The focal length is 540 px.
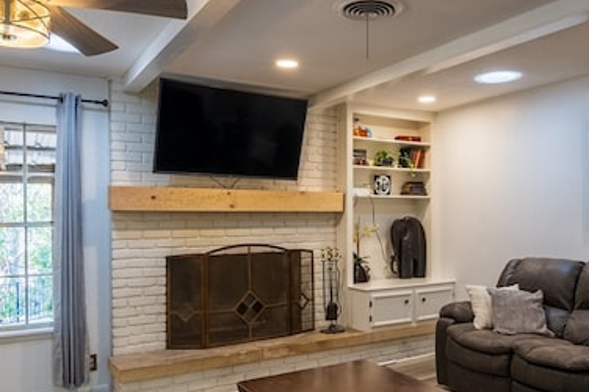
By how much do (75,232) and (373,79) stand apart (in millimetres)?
2480

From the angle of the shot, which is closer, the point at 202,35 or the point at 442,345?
the point at 202,35

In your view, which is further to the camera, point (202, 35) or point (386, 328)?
point (386, 328)

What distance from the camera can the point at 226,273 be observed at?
4.51 m

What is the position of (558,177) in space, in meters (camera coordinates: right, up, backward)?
(2.13, 0.15, -4.13)

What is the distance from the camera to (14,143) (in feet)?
14.0

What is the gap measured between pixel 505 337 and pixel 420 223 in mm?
1995

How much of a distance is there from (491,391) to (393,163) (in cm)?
252

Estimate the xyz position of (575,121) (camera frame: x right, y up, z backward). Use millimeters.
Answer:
(2194, 580, -3999)

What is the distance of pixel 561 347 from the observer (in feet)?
10.5

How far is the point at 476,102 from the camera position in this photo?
4.88 meters

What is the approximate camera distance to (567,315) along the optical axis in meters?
3.62

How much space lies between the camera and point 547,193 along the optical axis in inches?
166

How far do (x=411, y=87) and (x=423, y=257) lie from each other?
1.85m

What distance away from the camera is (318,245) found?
5.05m

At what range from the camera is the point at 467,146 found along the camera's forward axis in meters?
5.02

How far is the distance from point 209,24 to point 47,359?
9.39 feet

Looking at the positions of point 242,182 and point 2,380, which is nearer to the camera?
point 2,380

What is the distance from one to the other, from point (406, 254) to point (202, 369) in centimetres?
228

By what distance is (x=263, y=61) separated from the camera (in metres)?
3.81

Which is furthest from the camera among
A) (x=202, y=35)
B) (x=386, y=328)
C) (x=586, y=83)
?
(x=386, y=328)

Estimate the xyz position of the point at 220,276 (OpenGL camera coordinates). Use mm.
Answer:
(-599, -670, -4480)

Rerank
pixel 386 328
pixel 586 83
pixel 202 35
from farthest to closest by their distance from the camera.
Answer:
pixel 386 328
pixel 586 83
pixel 202 35
